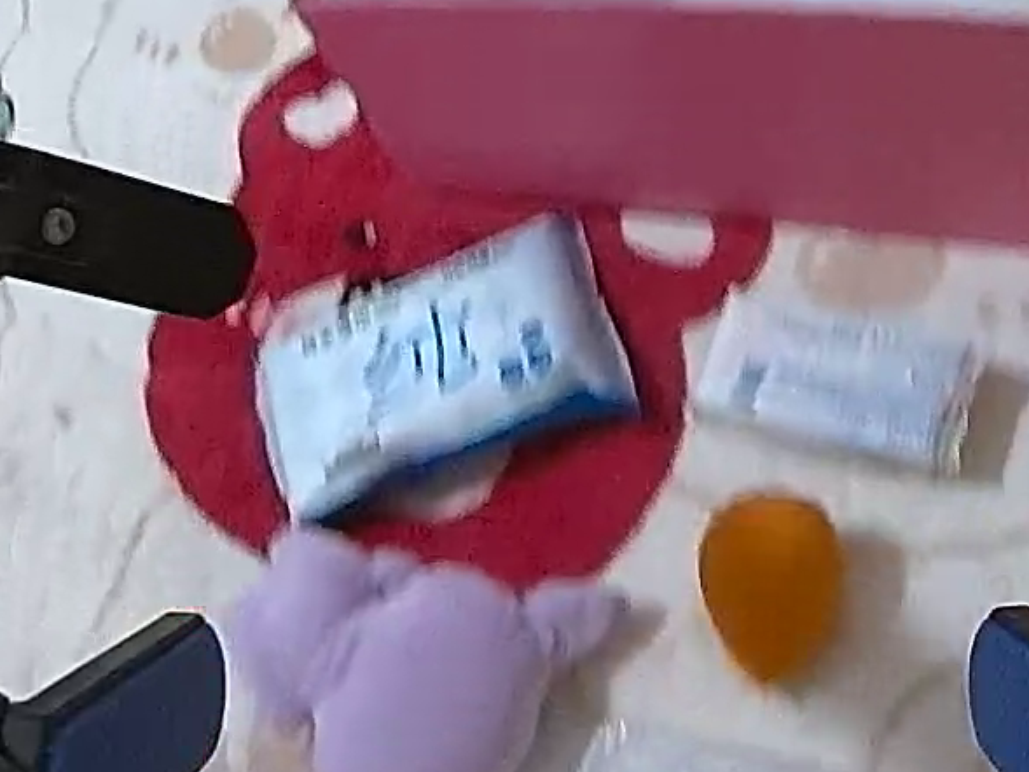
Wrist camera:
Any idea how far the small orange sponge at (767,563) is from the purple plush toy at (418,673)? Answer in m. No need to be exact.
0.10 meters.
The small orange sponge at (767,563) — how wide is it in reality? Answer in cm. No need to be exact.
4 centimeters.
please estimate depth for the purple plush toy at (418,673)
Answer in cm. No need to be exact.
34 centimeters.
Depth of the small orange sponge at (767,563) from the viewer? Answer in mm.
338 millimeters.
